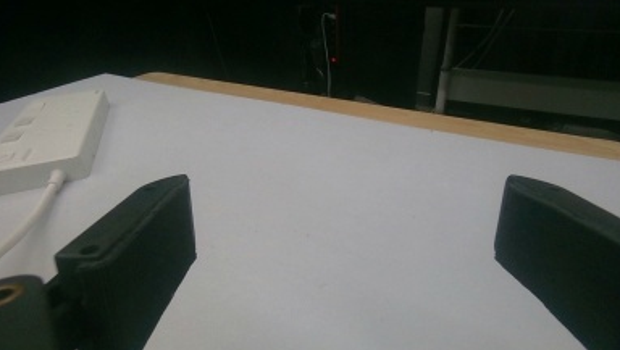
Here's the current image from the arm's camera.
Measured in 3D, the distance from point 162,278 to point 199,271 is 15.9 centimeters.
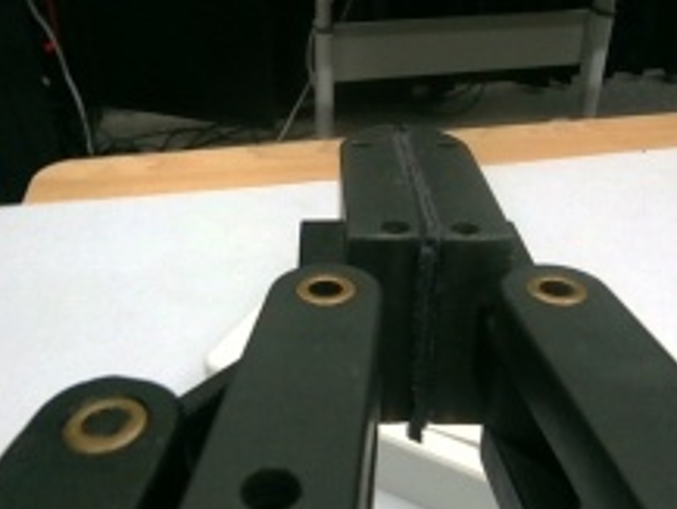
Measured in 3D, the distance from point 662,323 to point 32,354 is 27.1 centimeters.
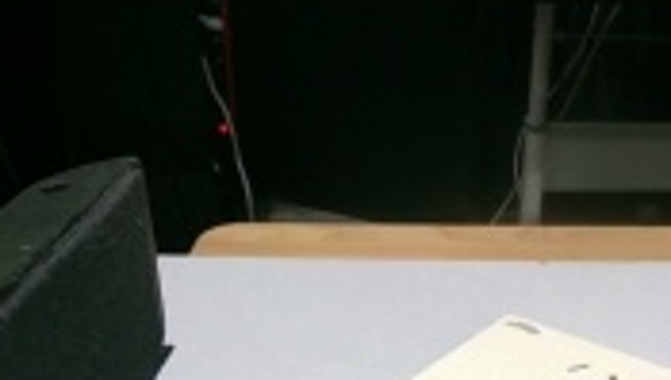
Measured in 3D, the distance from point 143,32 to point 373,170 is 77.8 centimeters.
